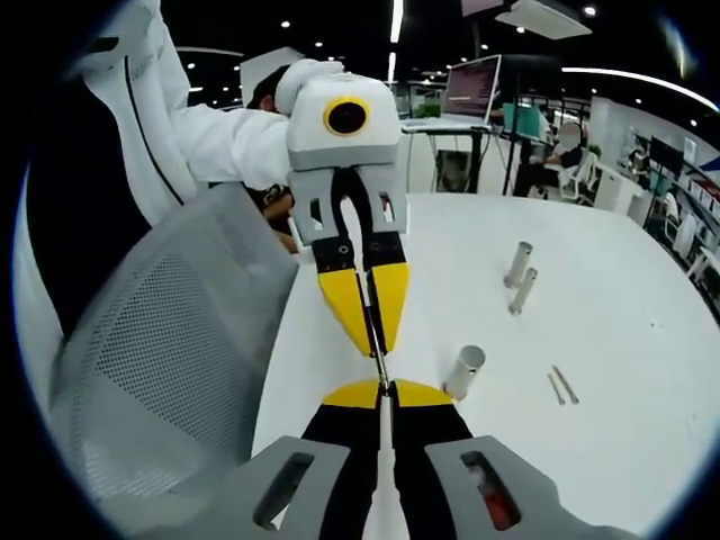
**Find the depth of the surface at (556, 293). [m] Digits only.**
0.270

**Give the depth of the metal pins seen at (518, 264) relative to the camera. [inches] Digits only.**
10.5

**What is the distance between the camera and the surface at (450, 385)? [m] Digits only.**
0.173

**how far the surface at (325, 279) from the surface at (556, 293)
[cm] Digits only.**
32.4

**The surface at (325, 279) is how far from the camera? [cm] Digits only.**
12.2

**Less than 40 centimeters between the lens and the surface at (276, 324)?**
Yes

